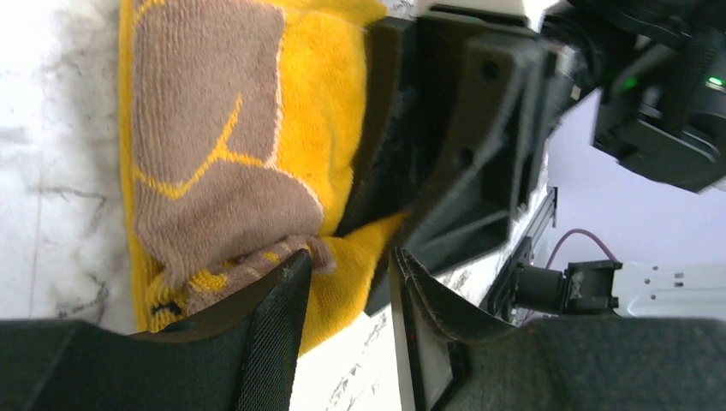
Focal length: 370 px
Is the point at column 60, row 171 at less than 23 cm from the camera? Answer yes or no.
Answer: yes
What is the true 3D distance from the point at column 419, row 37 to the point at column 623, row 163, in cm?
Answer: 14.3 cm
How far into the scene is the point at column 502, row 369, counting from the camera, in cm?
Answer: 4.1 cm
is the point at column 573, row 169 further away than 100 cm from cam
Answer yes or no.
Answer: no
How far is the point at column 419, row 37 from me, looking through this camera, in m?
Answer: 0.165 m
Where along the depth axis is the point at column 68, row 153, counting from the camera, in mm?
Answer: 102 mm
